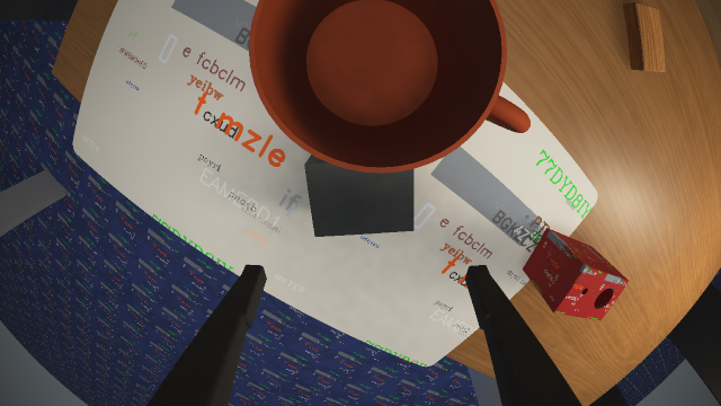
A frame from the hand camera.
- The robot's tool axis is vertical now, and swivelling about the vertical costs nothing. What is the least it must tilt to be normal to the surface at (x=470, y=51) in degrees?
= 88
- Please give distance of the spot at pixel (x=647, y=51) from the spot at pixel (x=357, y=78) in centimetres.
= 25.4
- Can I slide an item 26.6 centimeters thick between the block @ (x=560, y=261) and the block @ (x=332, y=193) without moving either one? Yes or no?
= No
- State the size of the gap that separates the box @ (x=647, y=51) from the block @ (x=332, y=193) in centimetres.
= 22.7
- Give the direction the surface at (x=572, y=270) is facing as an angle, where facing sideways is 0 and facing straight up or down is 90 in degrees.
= 0
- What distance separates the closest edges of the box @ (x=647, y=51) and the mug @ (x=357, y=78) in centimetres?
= 16.7
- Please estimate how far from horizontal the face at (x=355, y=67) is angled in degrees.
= 0
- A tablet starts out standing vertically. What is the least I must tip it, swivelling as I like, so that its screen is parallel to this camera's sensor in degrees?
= 67
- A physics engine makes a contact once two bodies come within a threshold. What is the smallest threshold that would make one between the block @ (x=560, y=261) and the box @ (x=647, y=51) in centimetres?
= 16.9
